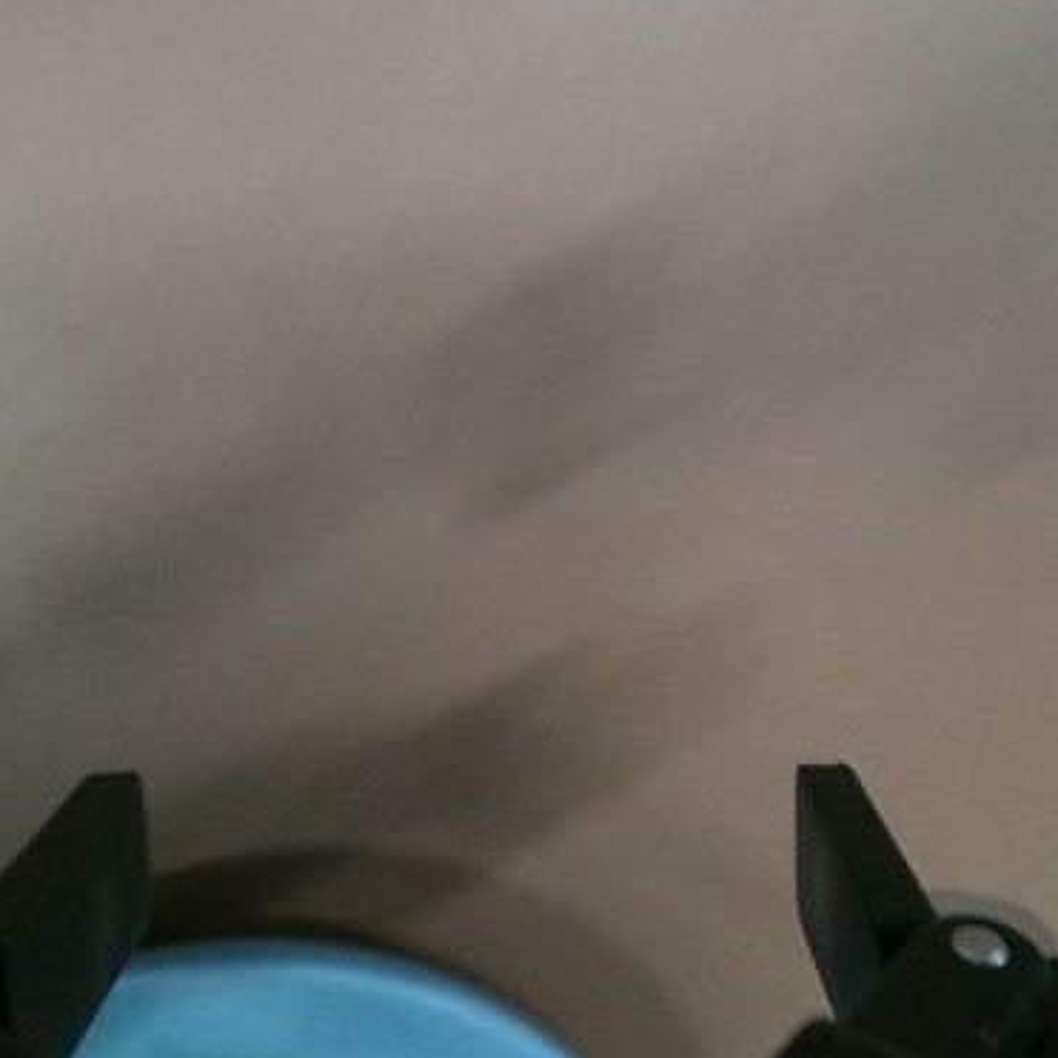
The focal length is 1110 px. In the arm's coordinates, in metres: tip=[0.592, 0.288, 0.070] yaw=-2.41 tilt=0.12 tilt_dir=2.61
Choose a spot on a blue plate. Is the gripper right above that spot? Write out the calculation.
Blue plate: at (260, 996)
Spot straight below the gripper: (481, 583)
Offset right in the picture ≈ -0.050 m
Offset up in the picture ≈ -0.091 m
Picture right, in the arm's axes = (cos(yaw), sin(yaw)) = (cos(-2.41), sin(-2.41)) = (-0.744, -0.668)
Picture up, in the arm's axes = (-sin(yaw), cos(yaw)) = (0.668, -0.744)
Move = offset right × picture right + offset up × picture up = -0.050 × (-0.744, -0.668) + (-0.091) × (0.668, -0.744) = (-0.024, 0.101) m
Goal = tip + move = (0.592, 0.288) + (-0.024, 0.101) = (0.568, 0.389) m
Length of the move = √((-0.024)² + 0.101²) = 0.104 m
Lined up (within 0.02 m)? 0.104 ≥ 0.02, so no
